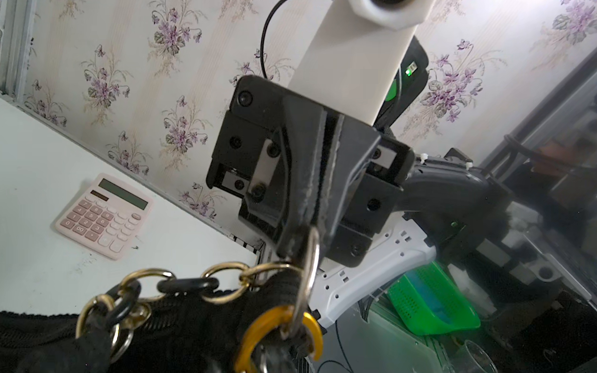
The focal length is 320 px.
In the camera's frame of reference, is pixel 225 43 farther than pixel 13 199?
Yes

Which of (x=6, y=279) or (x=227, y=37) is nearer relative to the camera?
(x=6, y=279)

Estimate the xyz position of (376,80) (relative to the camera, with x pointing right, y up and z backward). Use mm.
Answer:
(35, 47, -158)

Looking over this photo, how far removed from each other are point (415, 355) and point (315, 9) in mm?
789

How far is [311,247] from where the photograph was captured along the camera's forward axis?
0.092 meters

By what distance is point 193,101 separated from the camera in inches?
27.95

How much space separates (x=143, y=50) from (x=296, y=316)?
2.450 ft

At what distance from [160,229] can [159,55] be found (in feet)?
1.188

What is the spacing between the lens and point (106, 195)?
558 millimetres

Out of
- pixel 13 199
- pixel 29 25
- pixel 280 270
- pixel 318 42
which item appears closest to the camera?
pixel 280 270

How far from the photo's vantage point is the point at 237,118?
0.519ft

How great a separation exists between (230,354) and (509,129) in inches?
30.06

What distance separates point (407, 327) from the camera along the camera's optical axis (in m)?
0.890

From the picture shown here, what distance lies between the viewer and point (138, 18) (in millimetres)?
645

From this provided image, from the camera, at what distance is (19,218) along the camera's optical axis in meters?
0.446

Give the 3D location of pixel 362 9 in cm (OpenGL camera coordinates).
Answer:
(2.5, 6.7, -13.6)

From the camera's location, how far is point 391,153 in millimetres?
177

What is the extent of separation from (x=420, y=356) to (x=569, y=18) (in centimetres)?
72.2

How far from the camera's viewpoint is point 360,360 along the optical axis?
0.689 m

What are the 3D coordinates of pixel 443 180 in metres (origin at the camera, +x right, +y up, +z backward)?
(0.154, 0.006, -0.374)

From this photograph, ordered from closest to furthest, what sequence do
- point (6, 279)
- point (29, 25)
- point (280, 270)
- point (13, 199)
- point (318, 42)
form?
point (280, 270)
point (318, 42)
point (6, 279)
point (13, 199)
point (29, 25)

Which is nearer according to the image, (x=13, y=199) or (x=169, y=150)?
(x=13, y=199)

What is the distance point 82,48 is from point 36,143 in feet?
0.765
